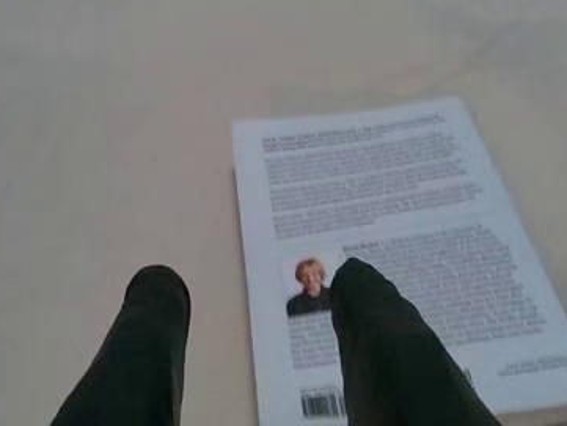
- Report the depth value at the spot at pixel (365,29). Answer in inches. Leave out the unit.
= 18.7
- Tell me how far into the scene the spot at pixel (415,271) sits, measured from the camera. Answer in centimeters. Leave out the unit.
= 33.1
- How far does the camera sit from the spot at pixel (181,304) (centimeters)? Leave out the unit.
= 9.6
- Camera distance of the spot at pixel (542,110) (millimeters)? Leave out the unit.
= 392
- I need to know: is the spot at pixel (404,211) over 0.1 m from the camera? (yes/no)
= yes
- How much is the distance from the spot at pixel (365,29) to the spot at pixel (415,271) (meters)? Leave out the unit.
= 0.219
